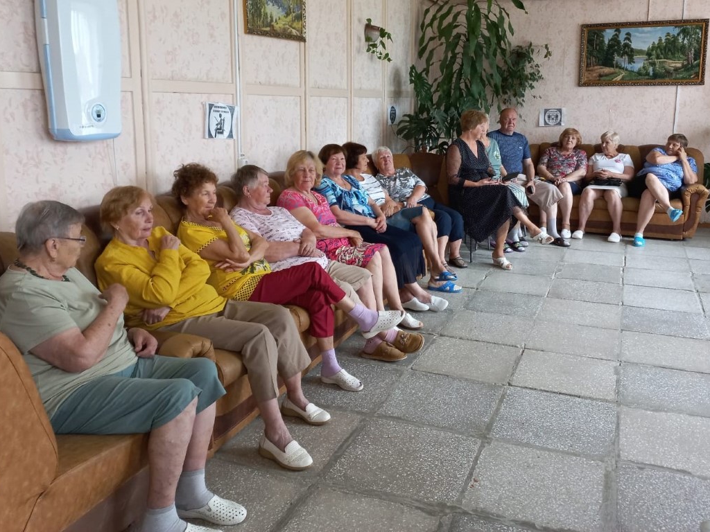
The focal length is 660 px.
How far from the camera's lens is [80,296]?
2.13 m

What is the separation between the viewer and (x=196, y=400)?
6.83 ft

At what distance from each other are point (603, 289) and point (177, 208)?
3306mm

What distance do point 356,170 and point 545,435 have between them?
2507 mm

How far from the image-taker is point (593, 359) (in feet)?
11.8

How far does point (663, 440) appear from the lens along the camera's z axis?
272 centimetres

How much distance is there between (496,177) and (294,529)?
4494 millimetres

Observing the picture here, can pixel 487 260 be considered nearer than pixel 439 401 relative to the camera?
No

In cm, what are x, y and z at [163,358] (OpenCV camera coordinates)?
(-67, 33, 231)

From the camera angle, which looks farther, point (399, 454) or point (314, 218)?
point (314, 218)

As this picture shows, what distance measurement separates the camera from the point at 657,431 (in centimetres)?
280

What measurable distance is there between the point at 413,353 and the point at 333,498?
4.82 feet

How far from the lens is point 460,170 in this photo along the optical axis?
574cm

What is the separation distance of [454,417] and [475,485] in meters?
0.54

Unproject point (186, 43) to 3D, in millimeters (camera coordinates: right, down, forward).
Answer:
(-918, -1217, 3588)

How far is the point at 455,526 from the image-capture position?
218cm

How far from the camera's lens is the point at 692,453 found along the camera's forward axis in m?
2.62

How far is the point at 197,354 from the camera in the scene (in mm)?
2434

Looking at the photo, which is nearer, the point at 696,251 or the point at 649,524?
the point at 649,524

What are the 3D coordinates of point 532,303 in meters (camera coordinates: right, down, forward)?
(1.25, 0.26, 4.62)

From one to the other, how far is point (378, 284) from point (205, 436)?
183 centimetres

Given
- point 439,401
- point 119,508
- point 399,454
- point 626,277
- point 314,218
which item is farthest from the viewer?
point 626,277

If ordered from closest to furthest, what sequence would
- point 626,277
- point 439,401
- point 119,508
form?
point 119,508, point 439,401, point 626,277
